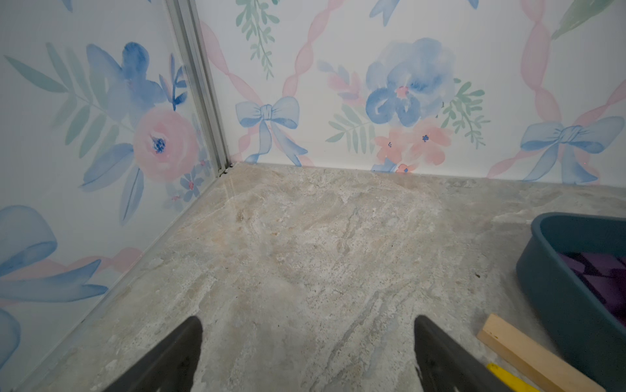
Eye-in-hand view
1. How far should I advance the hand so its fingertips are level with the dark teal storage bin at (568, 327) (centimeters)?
roughly 5.6 centimeters
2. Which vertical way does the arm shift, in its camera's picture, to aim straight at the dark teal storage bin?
down
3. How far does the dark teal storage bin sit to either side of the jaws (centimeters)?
right 21.8 centimeters
